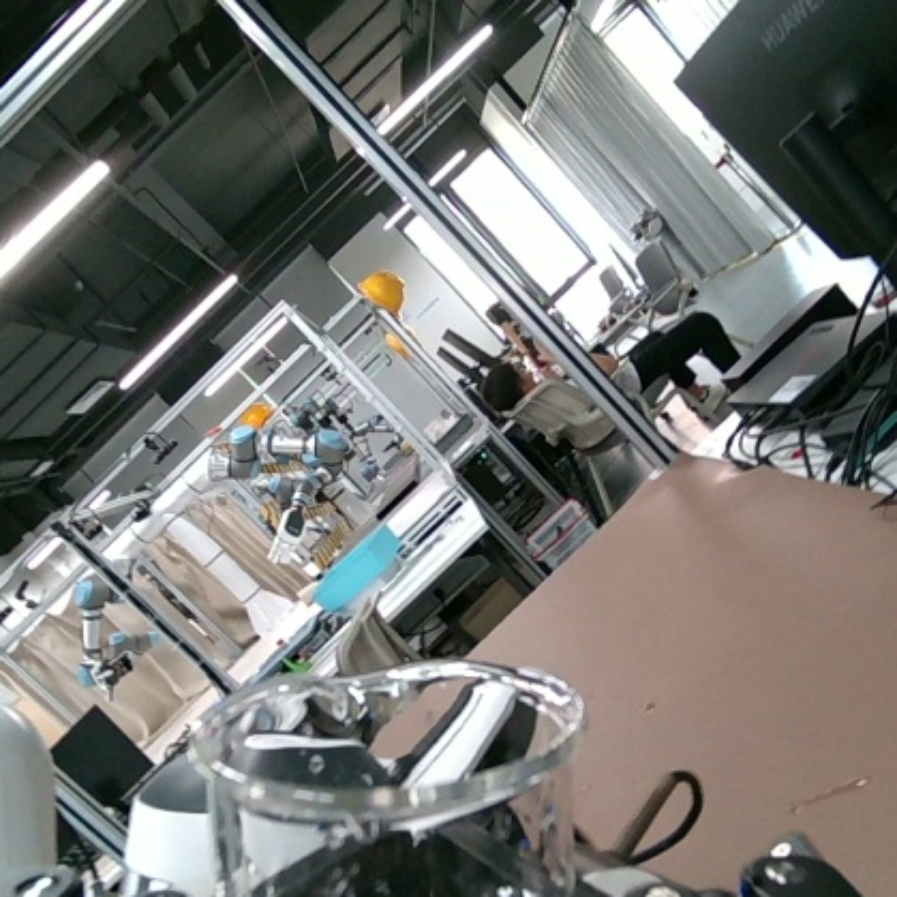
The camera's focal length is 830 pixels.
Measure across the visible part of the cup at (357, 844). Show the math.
Real size ~ 4.7 cm
Endpoints: (215, 844), (572, 844)
Apparent size = 572 - 215 = 357 px
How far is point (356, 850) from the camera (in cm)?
9.9
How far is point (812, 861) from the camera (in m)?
0.11
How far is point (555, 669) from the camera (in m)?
1.12
